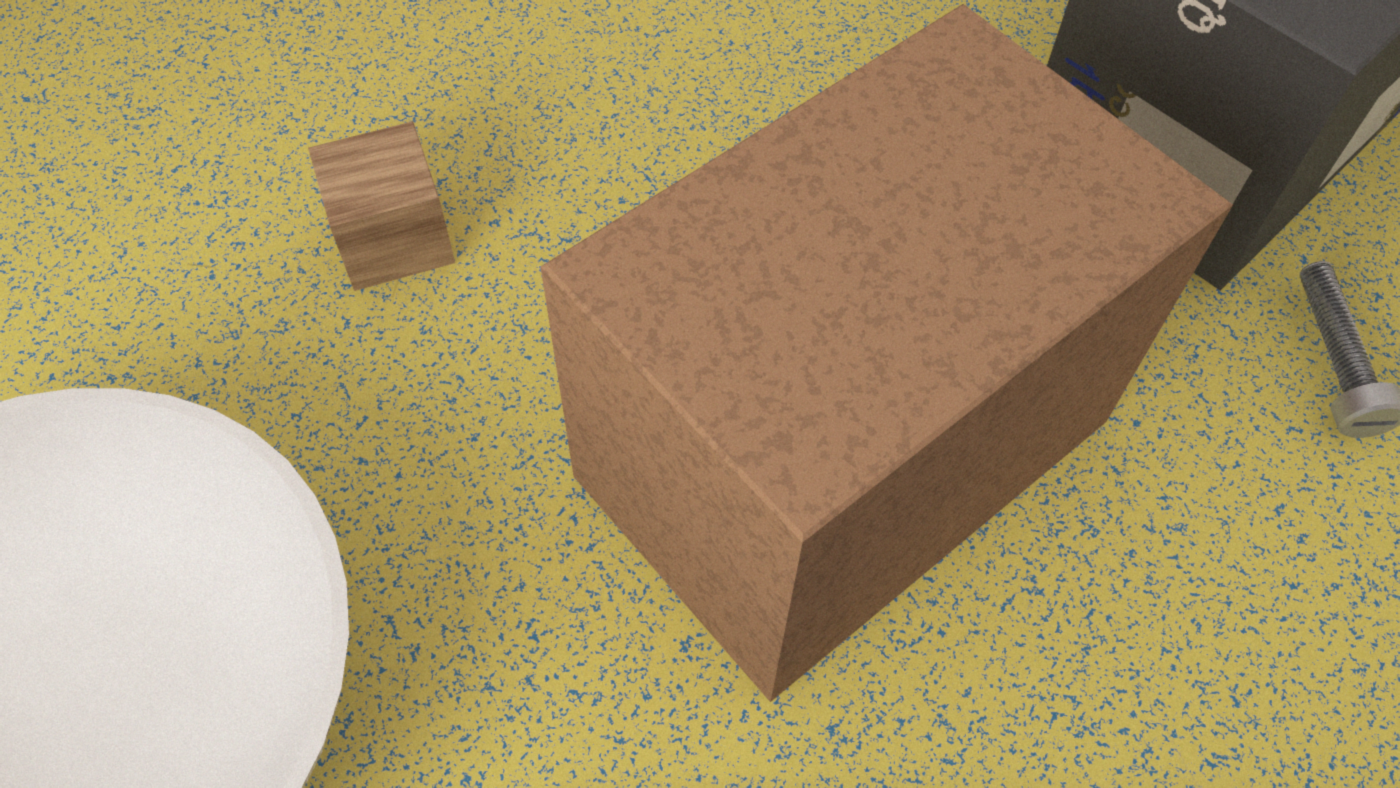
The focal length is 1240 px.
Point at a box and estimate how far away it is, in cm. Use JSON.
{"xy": [865, 333], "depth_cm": 21.1}
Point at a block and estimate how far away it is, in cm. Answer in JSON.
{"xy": [382, 205], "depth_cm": 29.5}
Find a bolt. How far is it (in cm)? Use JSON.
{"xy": [1349, 360], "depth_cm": 29.5}
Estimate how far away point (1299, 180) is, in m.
0.292
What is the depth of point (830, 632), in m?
0.251
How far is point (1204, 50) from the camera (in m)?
0.276
